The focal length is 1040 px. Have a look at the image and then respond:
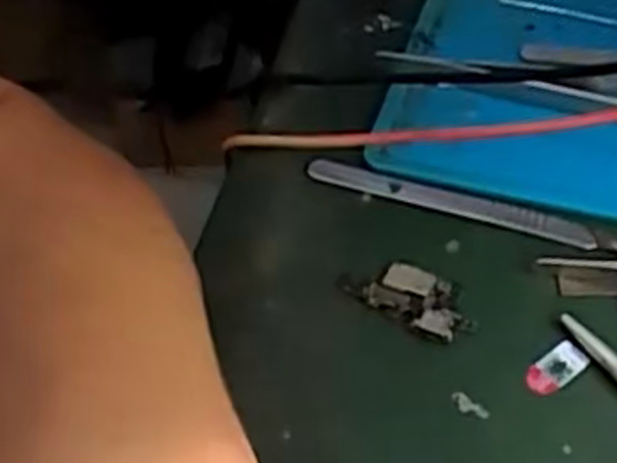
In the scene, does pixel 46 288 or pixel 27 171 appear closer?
pixel 46 288

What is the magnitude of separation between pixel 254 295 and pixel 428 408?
67 millimetres

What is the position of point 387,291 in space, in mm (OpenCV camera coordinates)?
(24, 18, 315)

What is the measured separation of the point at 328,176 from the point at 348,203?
12 millimetres

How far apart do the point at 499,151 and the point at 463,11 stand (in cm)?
7.6

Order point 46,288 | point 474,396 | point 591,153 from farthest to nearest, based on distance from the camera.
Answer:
1. point 591,153
2. point 474,396
3. point 46,288

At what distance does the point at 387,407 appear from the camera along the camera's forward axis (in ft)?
0.963

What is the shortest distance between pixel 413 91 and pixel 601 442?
14.1 cm

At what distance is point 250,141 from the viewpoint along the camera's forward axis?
35.8 cm

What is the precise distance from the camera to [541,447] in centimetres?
28.0

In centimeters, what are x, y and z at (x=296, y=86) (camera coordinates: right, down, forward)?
(-0.4, -5.1, 37.4)

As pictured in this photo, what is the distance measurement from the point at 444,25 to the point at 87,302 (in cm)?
20.0

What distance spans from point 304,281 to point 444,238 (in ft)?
0.154

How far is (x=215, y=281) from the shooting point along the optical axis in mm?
328

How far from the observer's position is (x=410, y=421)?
29.0cm

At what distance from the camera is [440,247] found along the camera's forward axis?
32.6cm

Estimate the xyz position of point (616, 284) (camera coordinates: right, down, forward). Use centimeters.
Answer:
(9.3, 1.6, 30.8)

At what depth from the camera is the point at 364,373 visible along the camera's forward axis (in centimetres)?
30.2

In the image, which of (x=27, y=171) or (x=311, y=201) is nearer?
(x=27, y=171)

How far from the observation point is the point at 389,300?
1.029ft

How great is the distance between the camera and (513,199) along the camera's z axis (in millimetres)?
335

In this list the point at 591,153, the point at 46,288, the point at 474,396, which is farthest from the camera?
the point at 591,153
